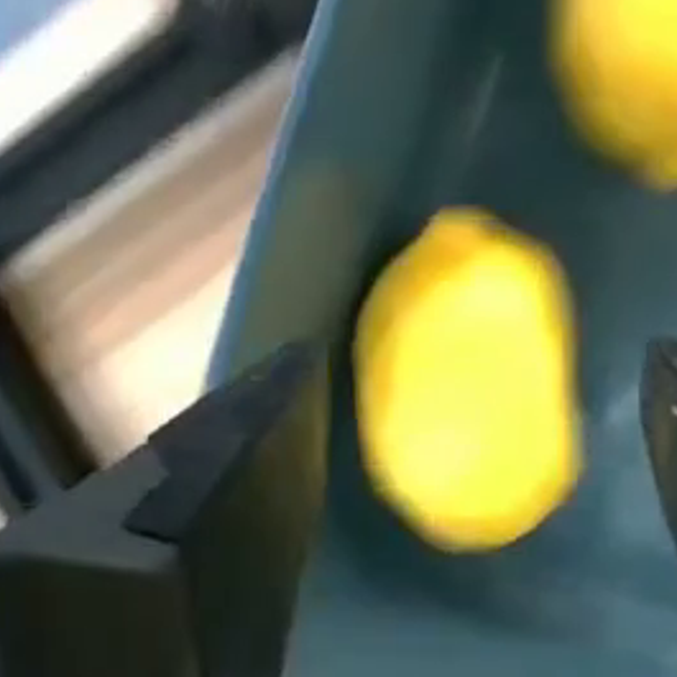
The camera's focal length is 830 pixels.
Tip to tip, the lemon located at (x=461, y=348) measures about 7.1 cm.
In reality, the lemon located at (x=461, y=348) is 4.4 cm wide.
